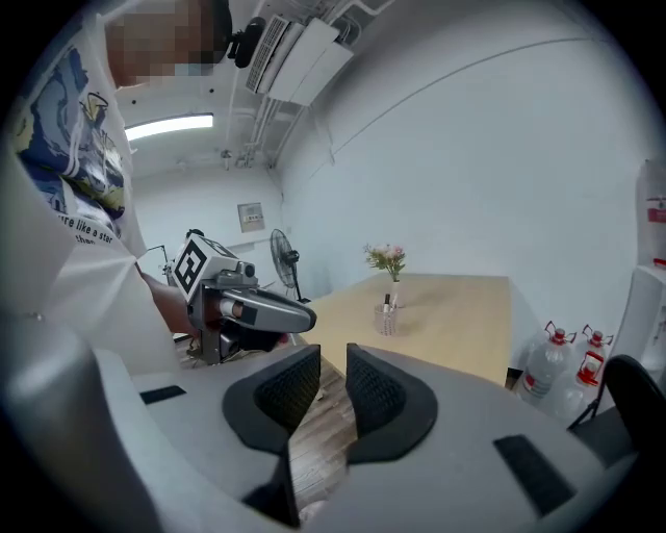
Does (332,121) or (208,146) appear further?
(208,146)

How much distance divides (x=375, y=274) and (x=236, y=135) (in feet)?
9.605

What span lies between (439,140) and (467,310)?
3.570 ft

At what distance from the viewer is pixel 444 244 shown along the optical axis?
3.184 ft

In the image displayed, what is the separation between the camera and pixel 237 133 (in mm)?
1785

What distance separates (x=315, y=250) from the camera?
241.9 cm

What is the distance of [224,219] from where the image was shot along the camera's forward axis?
2.524 m

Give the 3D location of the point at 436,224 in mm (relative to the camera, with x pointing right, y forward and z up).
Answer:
(730, 985, 305)

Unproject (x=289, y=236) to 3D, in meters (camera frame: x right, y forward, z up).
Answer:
(-0.913, 3.142, 0.624)

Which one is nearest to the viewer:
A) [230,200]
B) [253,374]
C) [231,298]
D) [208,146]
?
[253,374]

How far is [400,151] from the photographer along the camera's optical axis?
1027mm

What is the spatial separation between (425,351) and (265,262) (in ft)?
10.252

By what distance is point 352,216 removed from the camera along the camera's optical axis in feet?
5.351

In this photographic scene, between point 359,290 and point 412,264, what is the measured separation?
522mm

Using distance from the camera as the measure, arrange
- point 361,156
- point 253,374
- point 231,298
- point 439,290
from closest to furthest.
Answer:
point 253,374
point 231,298
point 439,290
point 361,156

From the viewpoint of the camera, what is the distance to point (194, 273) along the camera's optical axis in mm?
144

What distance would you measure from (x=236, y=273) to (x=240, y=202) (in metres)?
3.253

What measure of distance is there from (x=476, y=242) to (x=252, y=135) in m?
3.147

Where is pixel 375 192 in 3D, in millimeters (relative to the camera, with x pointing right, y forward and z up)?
(373, 1325, 682)

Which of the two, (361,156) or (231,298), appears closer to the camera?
(231,298)

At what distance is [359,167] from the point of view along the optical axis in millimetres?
1379

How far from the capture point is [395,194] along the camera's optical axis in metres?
1.175

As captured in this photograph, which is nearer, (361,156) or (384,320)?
(384,320)
